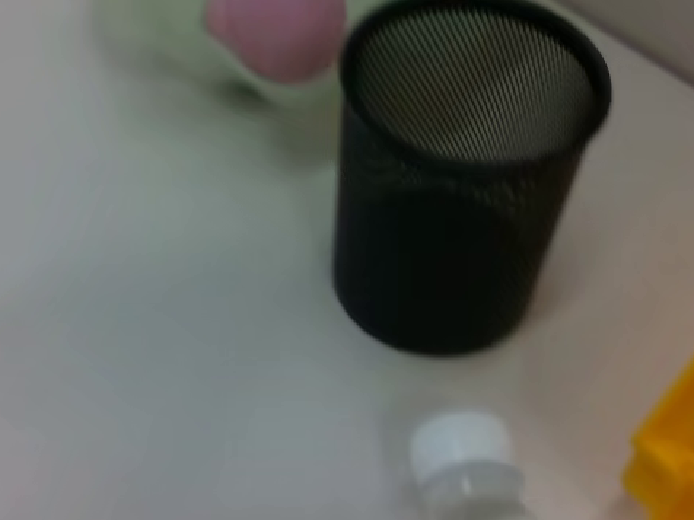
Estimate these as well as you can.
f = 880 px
**Question:** Less than 10 centimeters between the lens and the spot at pixel (430, 92)?
**Answer:** No

**Question:** What's the distance from my viewpoint to the spot at pixel (384, 312)? Give it in centimetres.
**Answer:** 32.2 centimeters

**Question:** the depth at the spot at pixel (464, 86)? Give it in centimetres.
**Answer:** 32.0 centimeters

**Question:** How far does the spot at pixel (636, 12) lie from the point of view of this shot? Give it in centimetres.
**Answer:** 43.5 centimeters

**Question:** Camera-wise, the spot at pixel (693, 417) or the spot at pixel (646, 72), which is closer?
**Answer:** The spot at pixel (693, 417)

**Question:** Based on this photo, what's the distance between the spot at pixel (430, 92) and the spot at pixel (384, 312)? Give it in centimetres.
**Answer:** 8.3 centimeters

